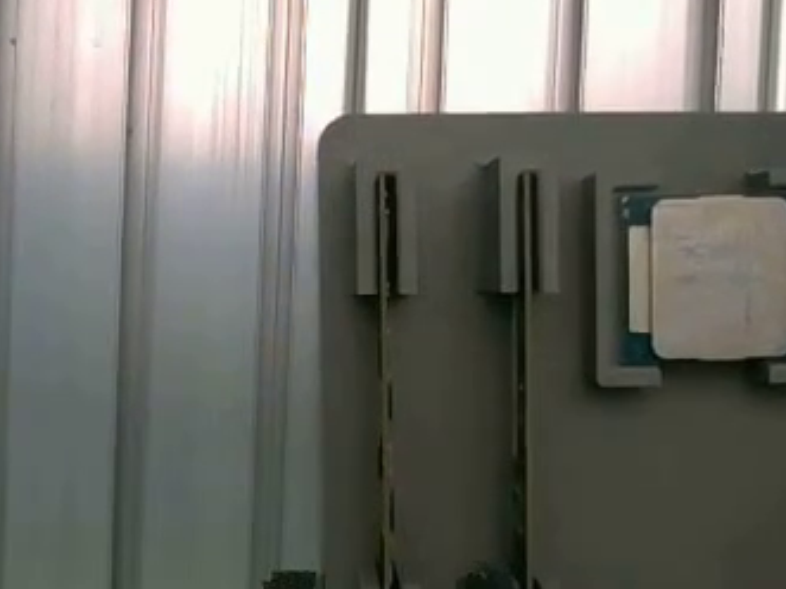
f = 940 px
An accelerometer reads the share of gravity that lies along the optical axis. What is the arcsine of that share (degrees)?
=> 84
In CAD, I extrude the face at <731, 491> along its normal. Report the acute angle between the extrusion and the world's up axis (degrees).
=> 1
